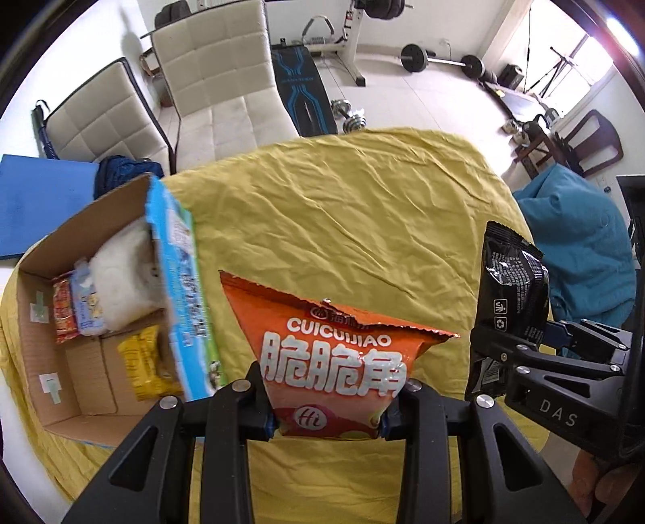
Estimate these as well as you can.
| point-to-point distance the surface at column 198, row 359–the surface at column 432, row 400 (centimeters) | 20.2 |
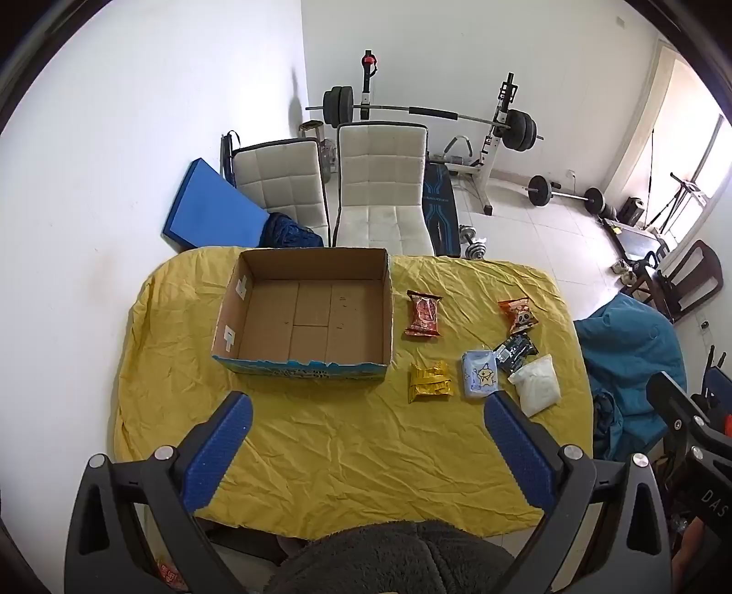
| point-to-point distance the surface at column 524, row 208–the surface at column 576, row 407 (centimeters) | 202.2 |
